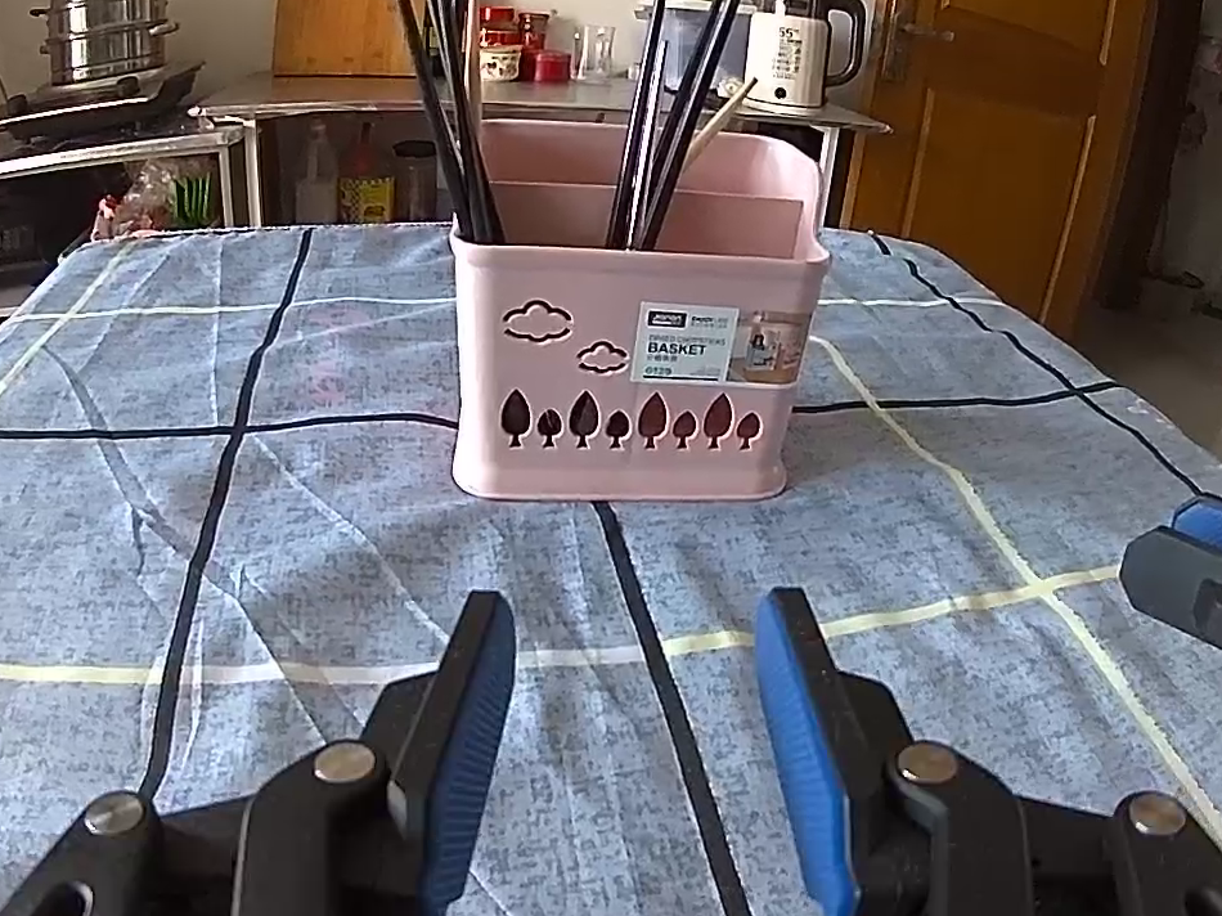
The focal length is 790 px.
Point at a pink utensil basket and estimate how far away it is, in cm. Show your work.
Location: (616, 373)
Edge pixels: (457, 308), (812, 316)
Span in pixels = sqrt((812 - 457)^2 + (316 - 308)^2) = 355 px
True span ≈ 13.8 cm
Distance = focal length * true span / span in pixels = 790 * 13.8 / 355 = 30.7 cm
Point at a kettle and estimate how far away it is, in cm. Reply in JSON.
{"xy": [787, 30], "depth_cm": 123.0}
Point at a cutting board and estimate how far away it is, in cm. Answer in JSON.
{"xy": [337, 18], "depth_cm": 135.9}
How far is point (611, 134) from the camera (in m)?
0.352
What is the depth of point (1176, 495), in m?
0.360
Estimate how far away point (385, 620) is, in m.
0.258
